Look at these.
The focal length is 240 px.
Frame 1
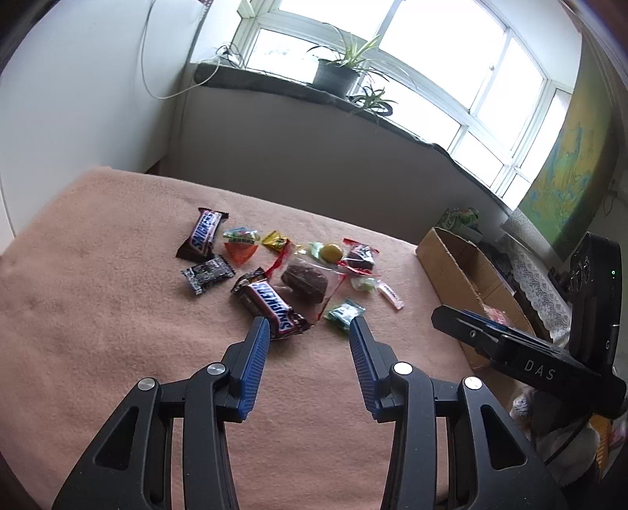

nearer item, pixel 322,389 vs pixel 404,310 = pixel 322,389
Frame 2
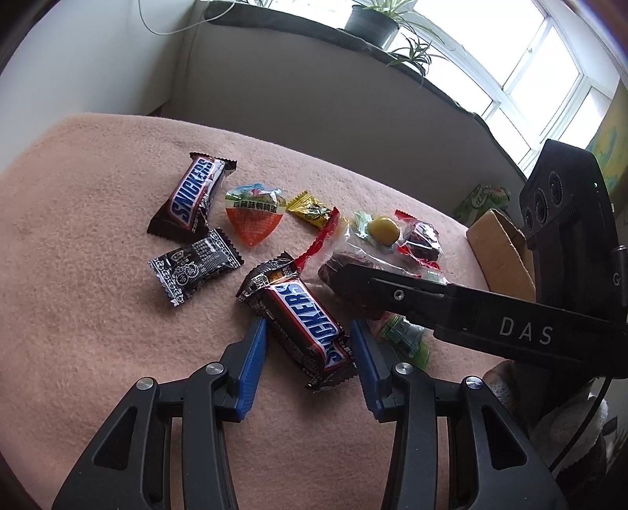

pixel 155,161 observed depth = 16.2 cm
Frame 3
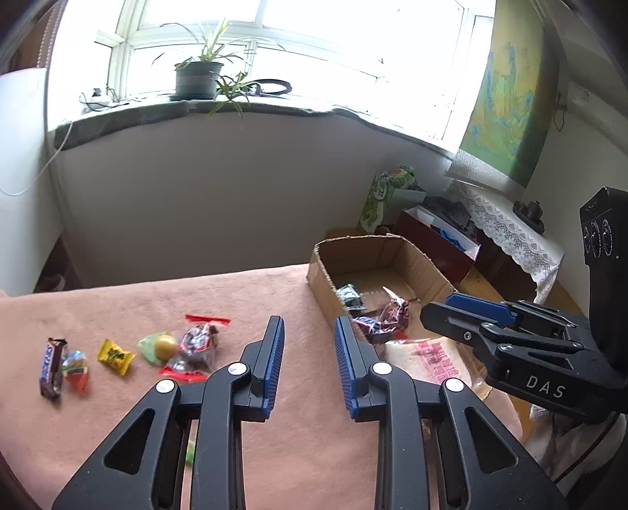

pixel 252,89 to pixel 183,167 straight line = 65.2 cm
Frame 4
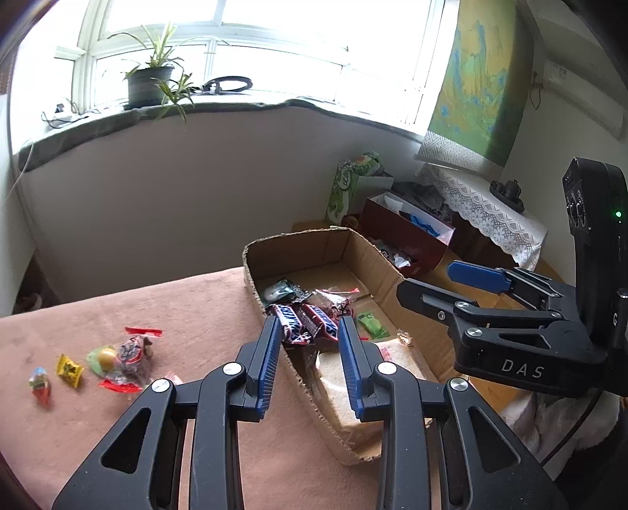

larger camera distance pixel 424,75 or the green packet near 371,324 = pixel 424,75
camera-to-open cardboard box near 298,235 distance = 31.2 cm
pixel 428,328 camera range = 25.4 cm
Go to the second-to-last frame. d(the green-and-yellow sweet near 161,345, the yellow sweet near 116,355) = 5.8 cm
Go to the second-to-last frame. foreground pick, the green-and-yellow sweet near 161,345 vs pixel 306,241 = the green-and-yellow sweet near 161,345
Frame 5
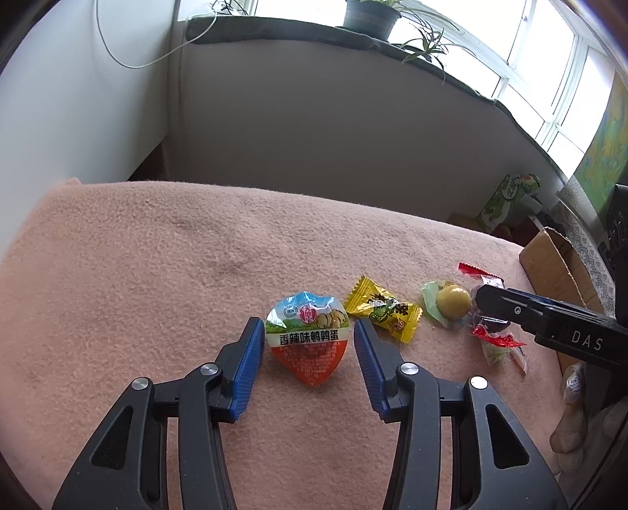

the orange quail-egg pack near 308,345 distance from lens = 11.1 cm
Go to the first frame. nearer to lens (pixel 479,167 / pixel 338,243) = pixel 338,243
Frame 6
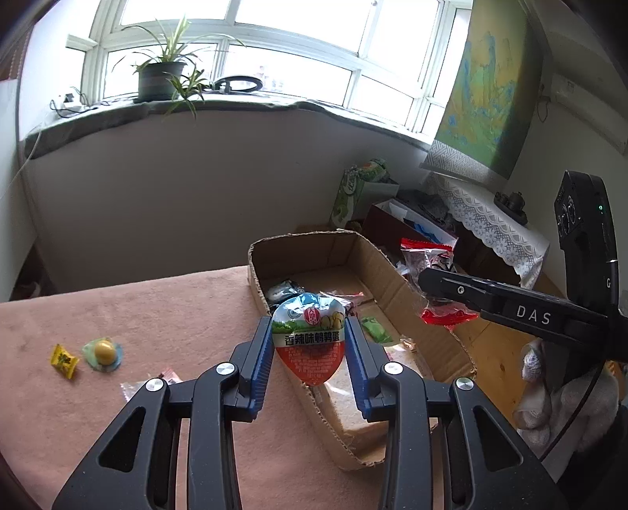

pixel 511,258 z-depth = 74.7 cm
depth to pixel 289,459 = 15.8 cm
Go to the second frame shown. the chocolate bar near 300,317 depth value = 11.5 cm
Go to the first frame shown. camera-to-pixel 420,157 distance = 75.7 cm
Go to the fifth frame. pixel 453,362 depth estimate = 13.5 cm
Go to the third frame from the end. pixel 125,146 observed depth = 43.0 cm
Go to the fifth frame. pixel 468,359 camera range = 13.8 cm
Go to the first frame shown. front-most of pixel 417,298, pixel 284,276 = pixel 284,276
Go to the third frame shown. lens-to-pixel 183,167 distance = 55.5 cm
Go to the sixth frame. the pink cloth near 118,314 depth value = 21.8 cm
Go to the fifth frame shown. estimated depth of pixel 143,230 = 14.6 cm
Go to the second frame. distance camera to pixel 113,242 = 11.1 cm
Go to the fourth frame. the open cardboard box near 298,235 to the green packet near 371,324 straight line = 14.8 cm
